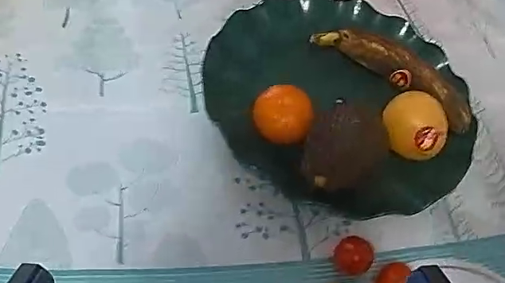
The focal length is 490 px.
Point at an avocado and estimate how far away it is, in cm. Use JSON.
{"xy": [342, 147], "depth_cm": 32.6}
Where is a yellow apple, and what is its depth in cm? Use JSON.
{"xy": [416, 125], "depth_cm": 35.5}
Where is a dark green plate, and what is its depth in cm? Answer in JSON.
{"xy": [267, 32], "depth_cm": 44.9}
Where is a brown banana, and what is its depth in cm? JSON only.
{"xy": [402, 73], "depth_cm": 41.0}
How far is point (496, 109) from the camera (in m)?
0.441
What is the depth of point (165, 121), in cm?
39.4
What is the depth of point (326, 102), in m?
0.413
